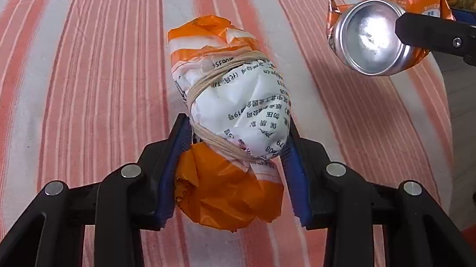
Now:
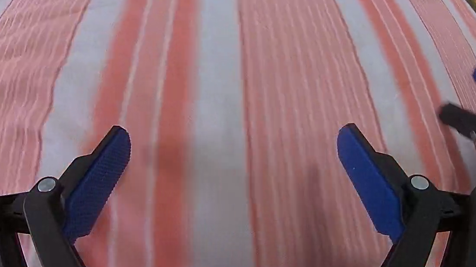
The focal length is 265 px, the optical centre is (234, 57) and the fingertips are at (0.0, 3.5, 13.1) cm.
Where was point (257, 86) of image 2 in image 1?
[59, 89]
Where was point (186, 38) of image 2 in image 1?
[22, 52]
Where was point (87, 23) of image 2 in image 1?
out of view
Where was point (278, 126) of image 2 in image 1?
[66, 119]
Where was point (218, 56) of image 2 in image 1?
[38, 64]
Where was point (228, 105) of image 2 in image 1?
[34, 106]
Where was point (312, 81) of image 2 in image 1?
[106, 79]
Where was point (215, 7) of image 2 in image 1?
[47, 23]
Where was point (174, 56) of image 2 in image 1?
[12, 66]
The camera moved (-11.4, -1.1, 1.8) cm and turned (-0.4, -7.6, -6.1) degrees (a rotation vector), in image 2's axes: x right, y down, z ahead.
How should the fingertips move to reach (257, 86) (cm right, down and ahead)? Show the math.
Same point in image 1: (59, 89)
Lens distortion: too large to triangulate
Depth ~ 15.0 cm
Right of the camera = (x - centre x) * depth / focal length = (257 - 234) * 15.0 / 265 = 1.3 cm
Down from the camera = (y - centre y) * depth / focal length = (86 - 57) * 15.0 / 265 = 1.6 cm
From the fingertips = (right, down, depth) - fingertips = (1.3, 1.6, 15.0) - (0.0, 3.5, 13.1) = (1.3, -1.9, 1.9) cm
Would closing now pinch that exact spot? no
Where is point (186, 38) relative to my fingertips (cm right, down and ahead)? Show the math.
Same point in image 1: (22, 52)
Lens distortion: too large to triangulate
Depth ~ 16.3 cm
Right of the camera = (x - centre x) * depth / focal length = (186 - 234) * 16.3 / 265 = -3.0 cm
Down from the camera = (y - centre y) * depth / focal length = (38 - 57) * 16.3 / 265 = -1.2 cm
From the fingertips = (right, down, depth) - fingertips = (-3.0, -1.2, 16.3) - (0.0, 3.5, 13.1) = (-3.0, -4.7, 3.2) cm
Would closing now pinch that exact spot? no
